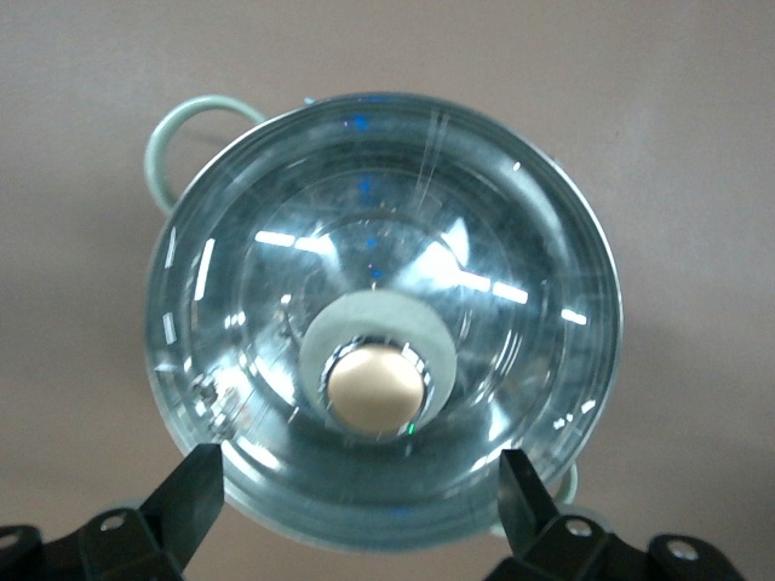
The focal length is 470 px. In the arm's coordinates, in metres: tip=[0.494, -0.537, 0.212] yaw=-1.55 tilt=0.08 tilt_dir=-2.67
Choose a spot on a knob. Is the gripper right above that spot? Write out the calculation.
Knob: pixel (377, 385)
Spot straight below the gripper: (363, 443)
Error right in the image ≈ 0.006 m
Error up in the image ≈ 0.025 m
Image right, in the arm's axes = (cos(yaw), sin(yaw)) = (cos(-1.55), sin(-1.55)) = (0.021, -1.000)
Image up, in the arm's axes = (-sin(yaw), cos(yaw)) = (1.000, 0.021)
Move = error right · image right + error up · image up = 0.006 · (0.021, -1.000) + 0.025 · (1.000, 0.021) = (0.025, -0.005) m
Goal = tip + move = (0.494, -0.537) + (0.025, -0.005) = (0.519, -0.542) m
Distance to move = √(0.025² + (-0.005)²) = 0.025 m
Lined up (within 0.02 m)? 0.025 ≥ 0.02, so no
